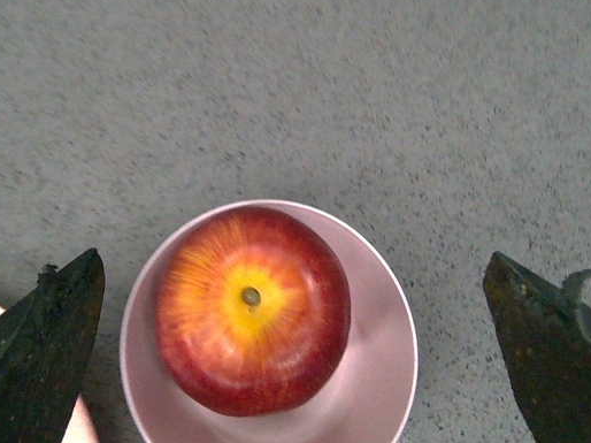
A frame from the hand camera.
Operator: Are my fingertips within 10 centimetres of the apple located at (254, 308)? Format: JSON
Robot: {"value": true}
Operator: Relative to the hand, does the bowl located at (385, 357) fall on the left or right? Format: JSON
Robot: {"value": "right"}
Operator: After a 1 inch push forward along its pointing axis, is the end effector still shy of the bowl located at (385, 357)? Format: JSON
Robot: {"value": true}
